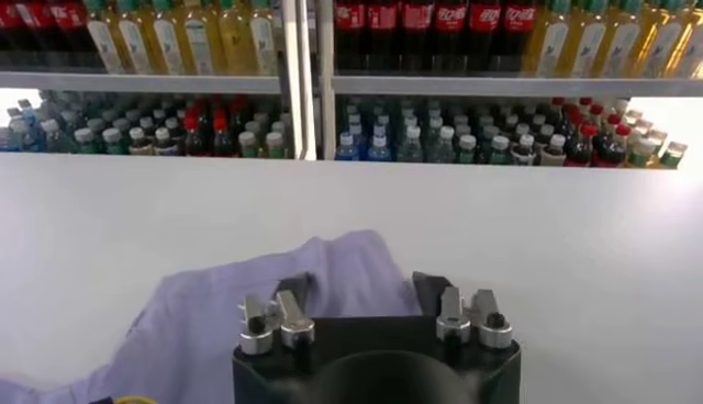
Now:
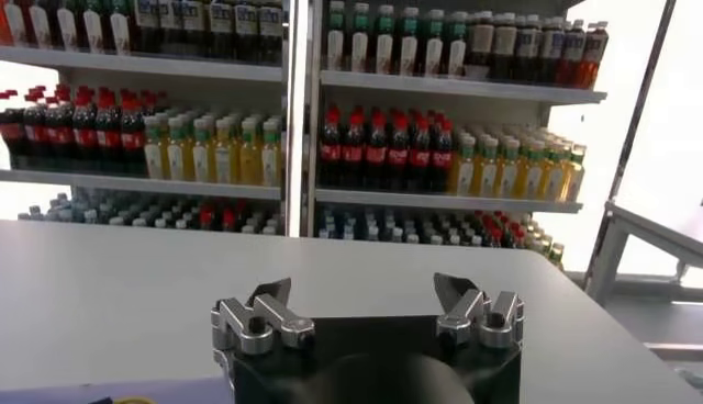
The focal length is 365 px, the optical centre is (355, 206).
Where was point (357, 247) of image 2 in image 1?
[396, 179]
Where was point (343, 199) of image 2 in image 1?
[370, 89]
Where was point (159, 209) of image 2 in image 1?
[139, 114]
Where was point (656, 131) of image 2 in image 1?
out of view
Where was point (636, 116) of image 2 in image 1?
out of view
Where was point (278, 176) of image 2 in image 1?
[277, 60]
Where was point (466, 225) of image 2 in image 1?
[540, 120]
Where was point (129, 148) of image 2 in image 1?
[67, 29]
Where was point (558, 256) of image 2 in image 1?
[675, 160]
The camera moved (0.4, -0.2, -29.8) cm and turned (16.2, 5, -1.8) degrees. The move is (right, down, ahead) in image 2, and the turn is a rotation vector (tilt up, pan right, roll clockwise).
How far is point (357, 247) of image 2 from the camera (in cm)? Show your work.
Match in image 1: (396, 179)
Lens distortion: small
Corrected for the turn = (396, 179) rotated by (-16.2, -5, 1.8) degrees = (363, 284)
Disparity in y = 284 - 247 = 37 px
Pixels from centre = 284 - 206 = 78 px
Depth = (focal length * move down - pixels from centre * move ahead) / disparity = (365 * (-0.2) - 78 * (-29.8)) / 37 = (-73 - (-2324.4)) / 37 = 2251.4 / 37 = 60.8 cm
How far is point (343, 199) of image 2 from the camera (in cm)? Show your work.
Match in image 1: (370, 89)
Lens distortion: small
Corrected for the turn = (370, 89) rotated by (-16.2, -5, 1.8) degrees = (340, 196)
Disparity in x = 340 - 343 = -3 px, too small to triangulate
Estimated depth: about 115.7 cm
